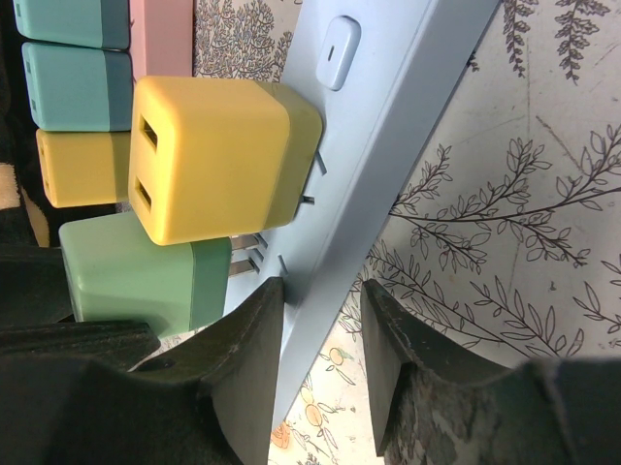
**Kindly provide the distance between pixel (182, 126) and the blue power strip at (395, 126). [millimeters] A rough figure will do. Just the number.**
52

**depth of the green cube-shaped plug at (142, 281)
[millimeters] A rough figure will do. Just the number.**
122

**For this image, determine the depth of the blue power strip at (395, 126). [millimeters] A rough figure will do. Just the number.**
108

